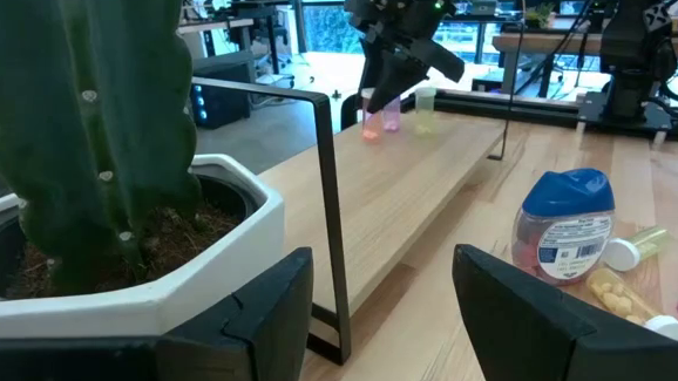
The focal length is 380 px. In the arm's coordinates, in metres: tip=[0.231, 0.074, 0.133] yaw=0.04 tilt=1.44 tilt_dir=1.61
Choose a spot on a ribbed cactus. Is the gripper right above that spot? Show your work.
Ribbed cactus: pixel (79, 56)
Spot straight below the gripper: below the image
Gap right in the image ≈ -0.088 m
Gap up in the image ≈ 0.029 m
Image right, in the arm's axes = (cos(yaw), sin(yaw)) = (cos(0.04), sin(0.04)) = (0.999, 0.040)
Image up, in the arm's axes = (-sin(yaw), cos(yaw)) = (-0.040, 0.999)
Move = gap right · image right + gap up · image up = -0.088 · (0.999, 0.040) + 0.029 · (-0.040, 0.999) = (-0.089, 0.025) m
Goal = tip + move = (0.231, 0.074) + (-0.089, 0.025) = (0.142, 0.099) m
Distance to move = √((-0.089)² + 0.025²) = 0.092 m
Lined up (within 0.02 m)? 0.092 ≥ 0.02, so no
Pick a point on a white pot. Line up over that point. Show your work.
White pot: pixel (144, 310)
Spot straight below the gripper: below the image
Gap right in the image ≈ -0.073 m
Gap up in the image ≈ 0.000 m
Image right, in the arm's axes = (cos(yaw), sin(yaw)) = (cos(0.04), sin(0.04)) = (0.999, 0.040)
Image up, in the arm's axes = (-sin(yaw), cos(yaw)) = (-0.040, 0.999)
Move = gap right · image right + gap up · image up = -0.073 · (0.999, 0.040) + 0.000 · (-0.040, 0.999) = (-0.073, -0.003) m
Goal = tip + move = (0.231, 0.074) + (-0.073, -0.003) = (0.158, 0.071) m
Distance to move = √((-0.073)² + (-0.003)²) = 0.073 m
Lined up to begin with (within 0.02 m)? 0.073 ≥ 0.02, so no
